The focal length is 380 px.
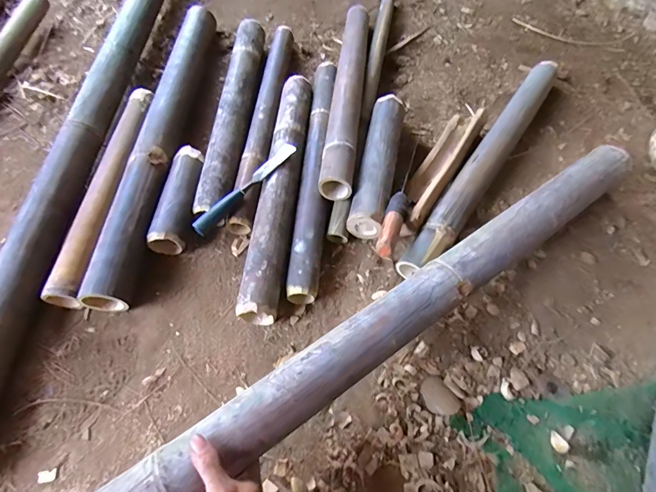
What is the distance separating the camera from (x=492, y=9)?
3.216ft

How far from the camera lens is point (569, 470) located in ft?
1.624

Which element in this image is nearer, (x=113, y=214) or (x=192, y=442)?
(x=192, y=442)

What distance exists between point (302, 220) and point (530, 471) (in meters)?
0.485

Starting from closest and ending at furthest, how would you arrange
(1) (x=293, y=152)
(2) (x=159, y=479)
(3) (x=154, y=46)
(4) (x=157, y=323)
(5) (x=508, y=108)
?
(2) (x=159, y=479) < (4) (x=157, y=323) < (1) (x=293, y=152) < (5) (x=508, y=108) < (3) (x=154, y=46)

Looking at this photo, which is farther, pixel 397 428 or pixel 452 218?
pixel 452 218

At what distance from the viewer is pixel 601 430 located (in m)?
0.516

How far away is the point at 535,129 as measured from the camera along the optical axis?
79.9 cm

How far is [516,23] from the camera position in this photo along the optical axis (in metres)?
0.951

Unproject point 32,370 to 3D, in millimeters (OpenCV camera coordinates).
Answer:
(-437, 184, 563)

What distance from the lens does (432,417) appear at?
21.13 inches

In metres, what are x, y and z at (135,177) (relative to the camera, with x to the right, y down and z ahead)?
(-0.341, -0.121, 0.673)

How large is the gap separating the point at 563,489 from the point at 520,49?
0.909 m

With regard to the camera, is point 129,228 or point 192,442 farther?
point 129,228

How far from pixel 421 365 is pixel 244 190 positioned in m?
0.411

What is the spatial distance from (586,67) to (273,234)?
0.831m

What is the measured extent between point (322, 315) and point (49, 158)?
0.558 metres

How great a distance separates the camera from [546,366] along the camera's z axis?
1.872 feet

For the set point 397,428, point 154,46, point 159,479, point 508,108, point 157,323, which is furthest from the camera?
point 154,46

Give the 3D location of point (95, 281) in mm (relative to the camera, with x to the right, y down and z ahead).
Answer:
(-350, 53, 571)

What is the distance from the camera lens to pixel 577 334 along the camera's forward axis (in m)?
0.597

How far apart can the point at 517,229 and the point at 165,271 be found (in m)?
0.567

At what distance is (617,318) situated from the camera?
611mm
